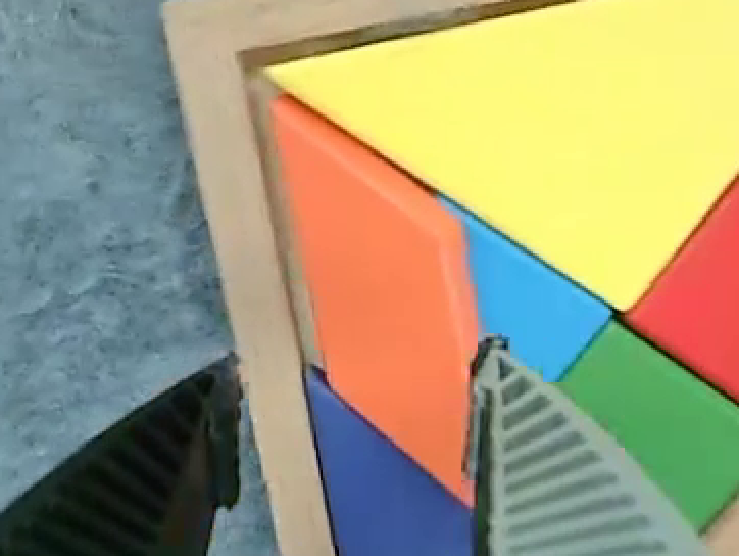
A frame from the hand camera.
Point <174, 532> is at a depth of 10.2 centimeters.
A string stretched from point <258, 191> to point <439, 348> would measure 3.9 centimeters.
Point <439, 348> lies at roughly 15.2 centimeters from the camera.
From the viewpoint of this photo, point <548, 90> is 14.3 centimeters away.
In the depth comparison of point <588, 479> and point <258, 191>, the closer one is point <588, 479>.
From where the picture was taken, point <568, 467> is about 10.2 centimeters away.
In camera coordinates, point <96, 514> has a depth of 9.6 centimeters.
Measured in 3D, the distance from point <588, 479> to point <568, 467> is 0.3 centimeters.
